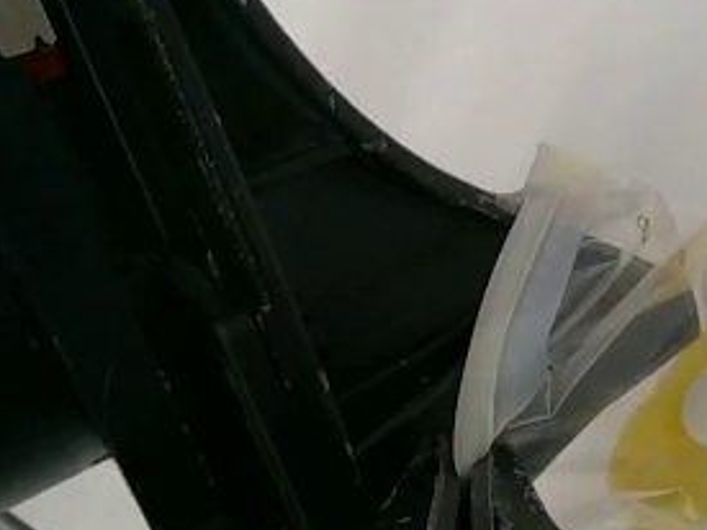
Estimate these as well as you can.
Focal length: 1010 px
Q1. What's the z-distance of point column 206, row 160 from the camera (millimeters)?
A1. 124 millimeters

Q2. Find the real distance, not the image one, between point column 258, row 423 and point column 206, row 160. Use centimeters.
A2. 3.4 centimeters

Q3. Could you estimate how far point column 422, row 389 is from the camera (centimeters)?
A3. 15.1 centimeters

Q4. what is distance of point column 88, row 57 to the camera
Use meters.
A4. 0.136 meters

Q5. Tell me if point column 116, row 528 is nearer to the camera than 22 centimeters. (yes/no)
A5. no

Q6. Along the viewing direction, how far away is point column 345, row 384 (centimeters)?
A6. 14.8 centimeters

